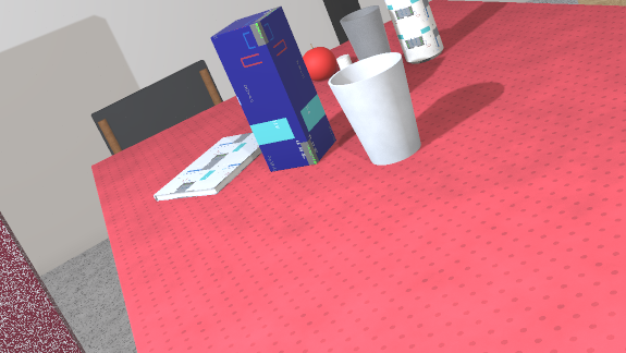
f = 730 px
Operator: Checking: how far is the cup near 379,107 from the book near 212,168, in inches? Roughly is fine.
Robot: 13in
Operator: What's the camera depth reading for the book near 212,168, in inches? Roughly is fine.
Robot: 42in
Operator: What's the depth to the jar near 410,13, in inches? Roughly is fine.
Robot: 45in
